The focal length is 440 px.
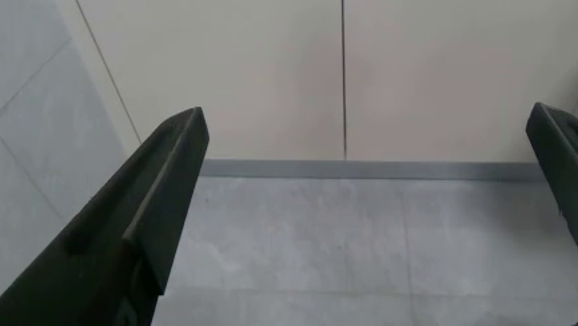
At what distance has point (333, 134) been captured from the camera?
2.813ft

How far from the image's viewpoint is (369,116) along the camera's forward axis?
81.4 centimetres

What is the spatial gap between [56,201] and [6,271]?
13.3 cm

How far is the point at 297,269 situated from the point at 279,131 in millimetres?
275

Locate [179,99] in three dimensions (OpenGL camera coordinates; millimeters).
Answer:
(-199, 119, -826)

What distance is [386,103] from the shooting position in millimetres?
784

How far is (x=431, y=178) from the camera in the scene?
982mm

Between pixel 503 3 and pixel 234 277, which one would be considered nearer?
pixel 503 3

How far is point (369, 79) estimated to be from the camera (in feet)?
2.451

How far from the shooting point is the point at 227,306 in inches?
33.02

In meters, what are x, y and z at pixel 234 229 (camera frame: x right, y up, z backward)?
(-0.112, -0.139, -0.954)

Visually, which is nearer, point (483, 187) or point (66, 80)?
point (66, 80)

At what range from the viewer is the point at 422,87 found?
0.748 meters

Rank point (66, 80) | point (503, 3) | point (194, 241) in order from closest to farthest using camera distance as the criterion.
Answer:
1. point (503, 3)
2. point (66, 80)
3. point (194, 241)

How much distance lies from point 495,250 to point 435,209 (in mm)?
149

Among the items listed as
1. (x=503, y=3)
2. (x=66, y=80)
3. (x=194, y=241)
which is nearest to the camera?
(x=503, y=3)

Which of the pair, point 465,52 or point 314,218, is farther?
point 314,218

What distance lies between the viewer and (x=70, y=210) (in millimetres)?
753

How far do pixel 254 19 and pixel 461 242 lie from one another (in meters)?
0.598

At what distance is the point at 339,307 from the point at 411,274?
0.156 meters

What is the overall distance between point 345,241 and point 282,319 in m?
0.202

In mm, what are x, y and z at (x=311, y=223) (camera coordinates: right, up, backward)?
(53, -129, -944)

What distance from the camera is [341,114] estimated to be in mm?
816
